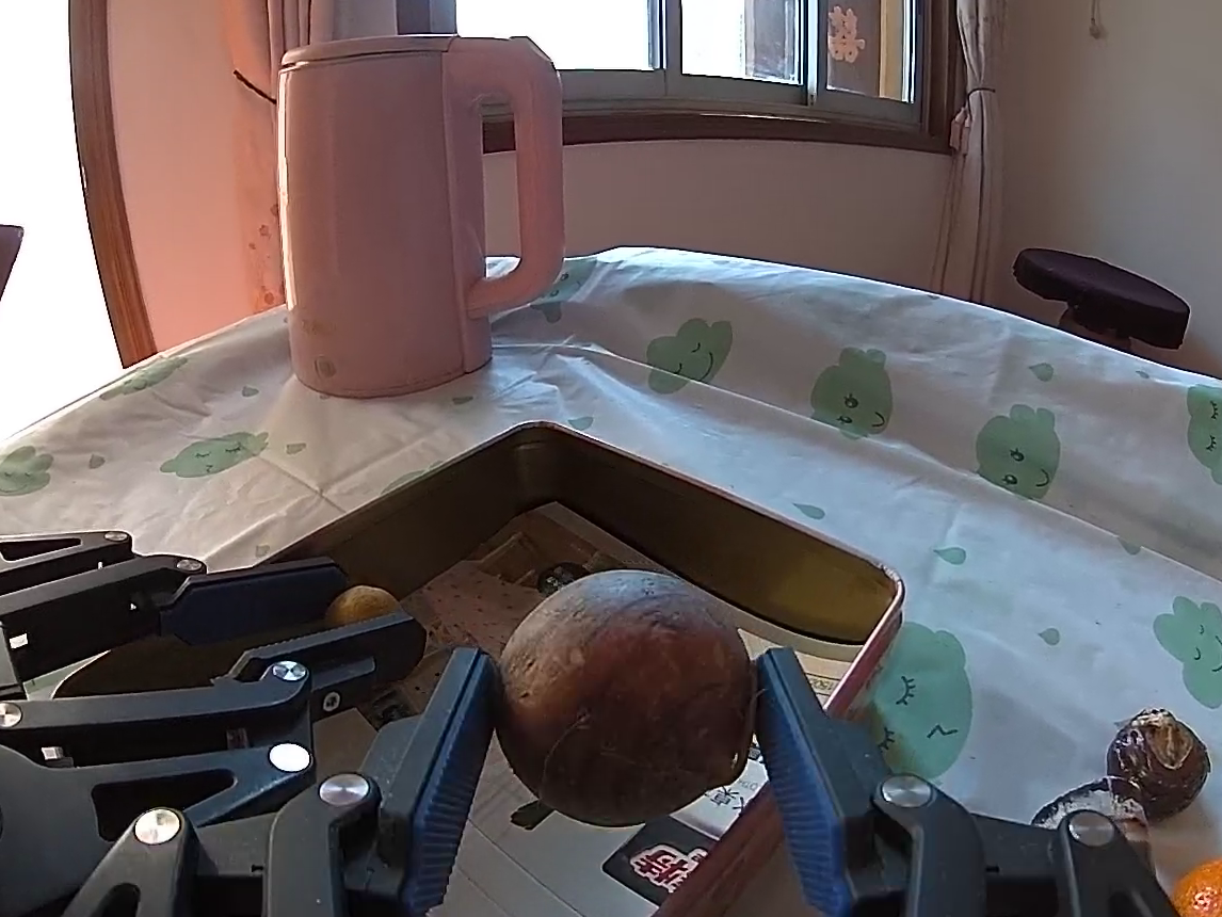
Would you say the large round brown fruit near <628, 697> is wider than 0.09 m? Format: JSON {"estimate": false}
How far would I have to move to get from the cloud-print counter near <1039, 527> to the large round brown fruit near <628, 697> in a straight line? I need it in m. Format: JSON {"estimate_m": 0.242}
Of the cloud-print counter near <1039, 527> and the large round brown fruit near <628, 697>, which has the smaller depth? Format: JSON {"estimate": "large round brown fruit"}
